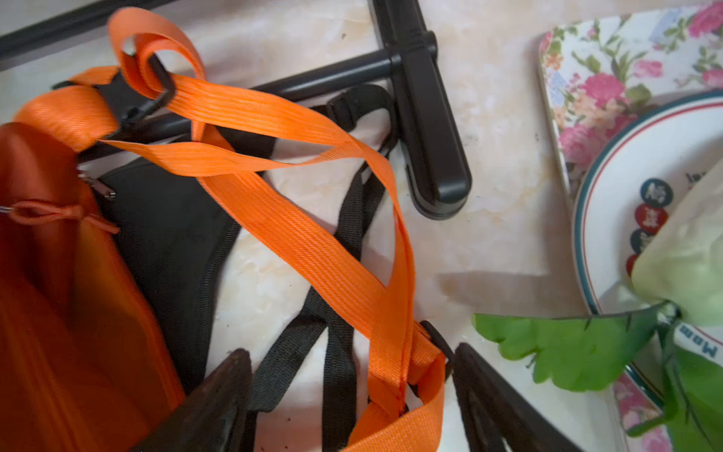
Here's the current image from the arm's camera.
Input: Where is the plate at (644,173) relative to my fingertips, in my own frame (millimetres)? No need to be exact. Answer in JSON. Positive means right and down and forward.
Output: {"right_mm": 195, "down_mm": -37, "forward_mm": 103}
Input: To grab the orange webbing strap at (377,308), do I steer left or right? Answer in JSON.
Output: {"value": "right"}
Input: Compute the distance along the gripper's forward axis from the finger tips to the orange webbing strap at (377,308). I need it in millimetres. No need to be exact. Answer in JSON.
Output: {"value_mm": 68}
